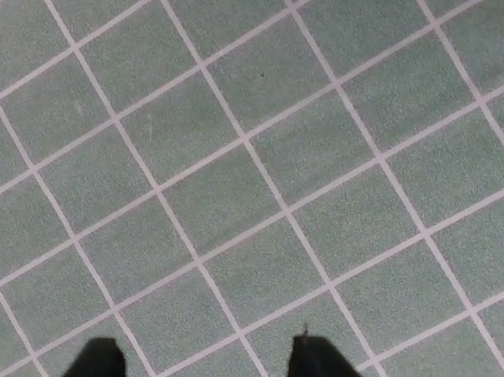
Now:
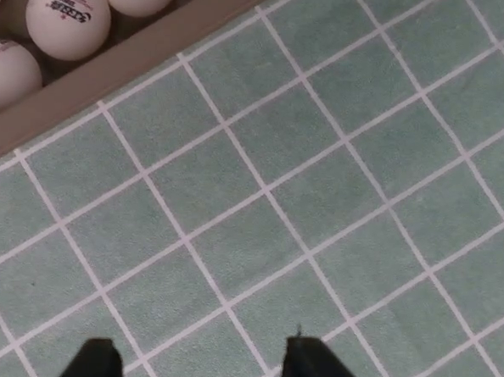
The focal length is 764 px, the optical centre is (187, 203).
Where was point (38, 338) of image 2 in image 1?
[268, 132]
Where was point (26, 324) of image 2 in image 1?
[255, 117]
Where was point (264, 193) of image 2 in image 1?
out of view
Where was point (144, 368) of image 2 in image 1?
[381, 167]
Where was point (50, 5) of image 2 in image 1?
out of view
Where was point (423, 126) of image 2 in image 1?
out of view
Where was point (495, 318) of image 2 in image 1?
out of view
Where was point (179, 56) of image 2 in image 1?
out of view
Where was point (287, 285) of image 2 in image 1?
out of view
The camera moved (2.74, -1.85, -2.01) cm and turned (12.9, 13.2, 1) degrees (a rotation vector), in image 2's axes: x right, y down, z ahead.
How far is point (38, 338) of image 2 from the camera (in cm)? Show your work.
Match in image 1: (268, 132)
Lens distortion: small
Without the rotation = (268, 132) rotated by (-12.9, -13.2, -1) degrees = (91, 306)
Disparity in x = 91 − 38 = 53 px
Pixels from centre = 91 − 187 = -96 px
Depth = (focal length × move right − pixels from centre × move ahead) / disparity = (764 × 2.74 − (-96) × (-2.01)) / 53 = (2093.36 − 192.96) / 53 = 1900.4 / 53 = 35.9 cm
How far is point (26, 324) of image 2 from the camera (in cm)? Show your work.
Match in image 1: (255, 117)
Lens distortion: small
Without the rotation = (255, 117) rotated by (-12.9, -13.2, -1) degrees = (77, 291)
Disparity in x = 77 − 26 = 51 px
Pixels from centre = 77 − 187 = -110 px
Depth = (focal length × move right − pixels from centre × move ahead) / disparity = (764 × 2.74 − (-110) × (-2.01)) / 51 = (2093.36 − 221.1) / 51 = 1872.26 / 51 = 36.7 cm
